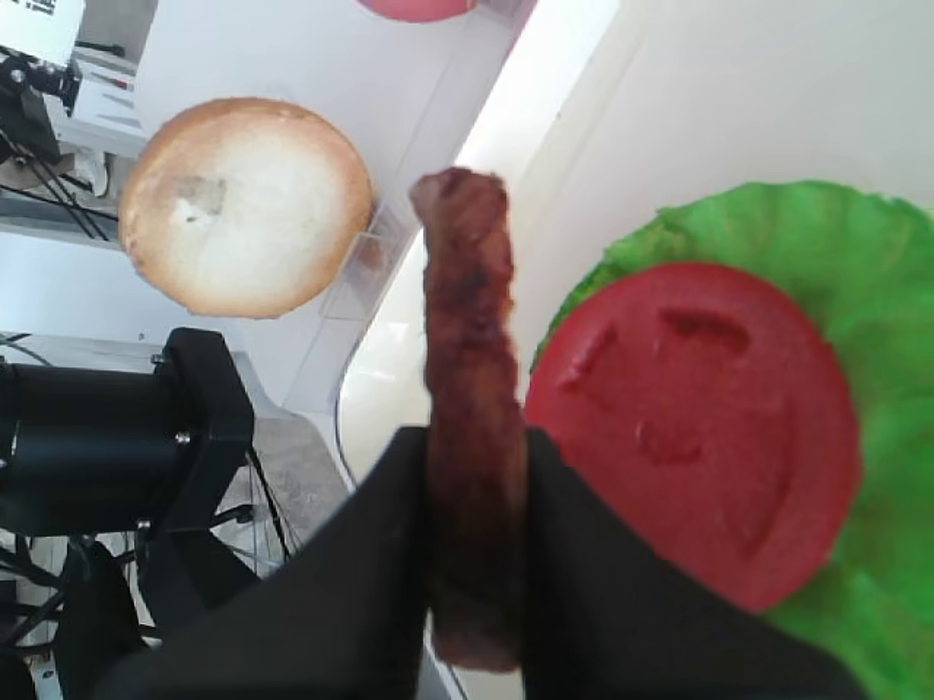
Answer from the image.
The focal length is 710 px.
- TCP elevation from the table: 92 mm.
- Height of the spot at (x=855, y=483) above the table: 28 mm.
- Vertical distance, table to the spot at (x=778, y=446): 31 mm.
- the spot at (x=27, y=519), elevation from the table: 88 mm.
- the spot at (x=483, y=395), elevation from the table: 112 mm.
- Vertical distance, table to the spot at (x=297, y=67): 0 mm.
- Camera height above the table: 175 mm.
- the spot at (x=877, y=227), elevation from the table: 23 mm.
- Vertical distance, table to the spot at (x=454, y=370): 114 mm.
